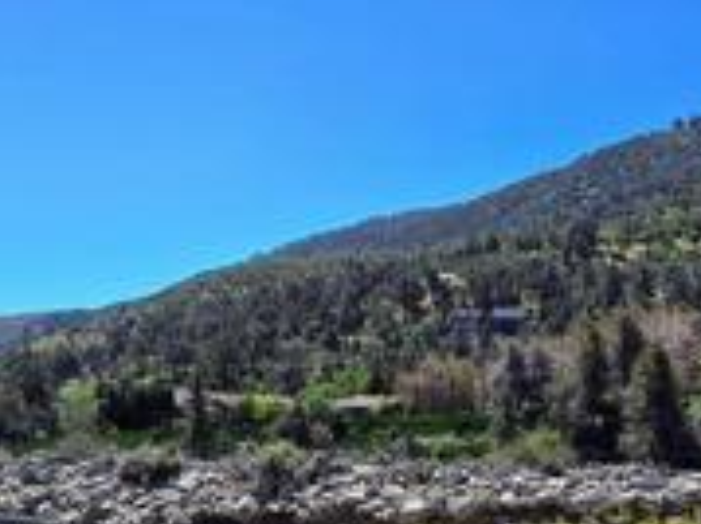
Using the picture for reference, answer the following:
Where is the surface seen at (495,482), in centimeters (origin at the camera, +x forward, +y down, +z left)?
(2137, 421, -275)

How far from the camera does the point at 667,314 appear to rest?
44.2 metres

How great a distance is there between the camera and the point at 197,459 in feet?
99.5

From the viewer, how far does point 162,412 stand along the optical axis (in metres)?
38.6

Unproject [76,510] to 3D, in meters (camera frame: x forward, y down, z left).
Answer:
(23.11, 5.10, 5.57)

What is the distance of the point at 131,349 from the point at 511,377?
3450 cm

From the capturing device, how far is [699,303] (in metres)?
46.5

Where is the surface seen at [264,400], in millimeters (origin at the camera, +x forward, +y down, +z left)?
(39071, 4827, 2924)

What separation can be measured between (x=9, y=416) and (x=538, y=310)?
24.5 meters

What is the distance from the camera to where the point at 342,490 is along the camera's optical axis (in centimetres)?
2173

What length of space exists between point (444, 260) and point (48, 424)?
36.1 metres

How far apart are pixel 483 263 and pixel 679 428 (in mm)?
39065

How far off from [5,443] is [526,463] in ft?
66.5

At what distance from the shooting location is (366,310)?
194 ft

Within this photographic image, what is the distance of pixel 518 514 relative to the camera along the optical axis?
19.4 meters

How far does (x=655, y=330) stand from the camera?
4061 centimetres

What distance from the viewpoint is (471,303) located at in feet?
192

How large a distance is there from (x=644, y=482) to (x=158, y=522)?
9104mm
